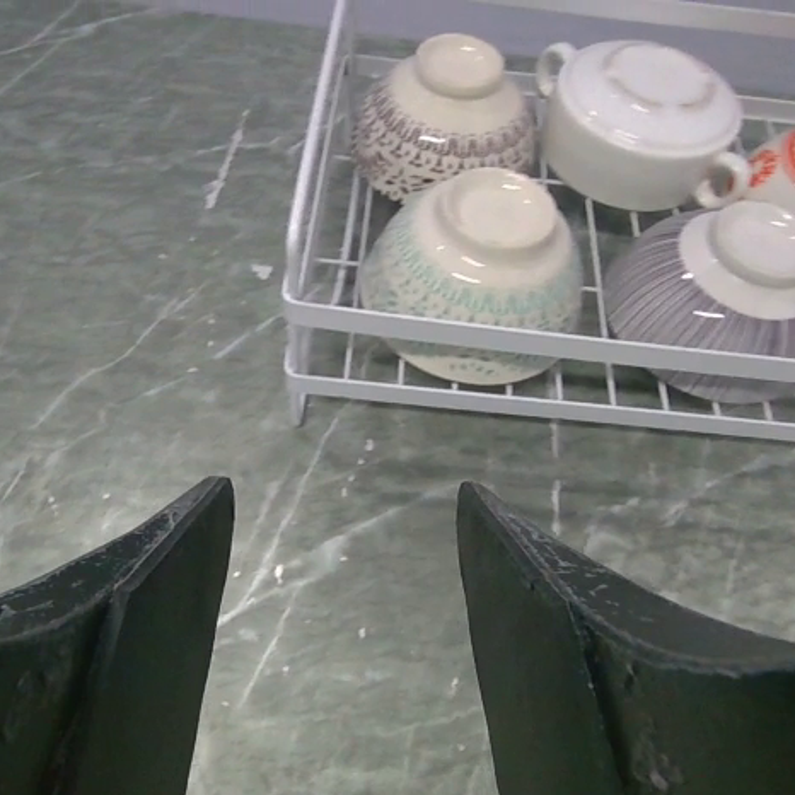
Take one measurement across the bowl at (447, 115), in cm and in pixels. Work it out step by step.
Real size ≈ 9.8 cm
Edge pixels: (353, 134), (520, 94)
Apparent size = √((520 - 353)² + (134 - 94)²) = 172 px
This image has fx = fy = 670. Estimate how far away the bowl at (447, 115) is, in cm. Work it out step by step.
Depth = focal length · real size / apparent size = 670 · 9.8 / 172 = 38.2 cm
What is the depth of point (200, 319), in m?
0.394
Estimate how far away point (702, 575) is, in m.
0.333
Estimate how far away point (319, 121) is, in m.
0.272
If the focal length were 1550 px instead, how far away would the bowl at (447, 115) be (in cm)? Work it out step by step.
Depth = focal length · real size / apparent size = 1550 · 9.8 / 172 = 88.3 cm
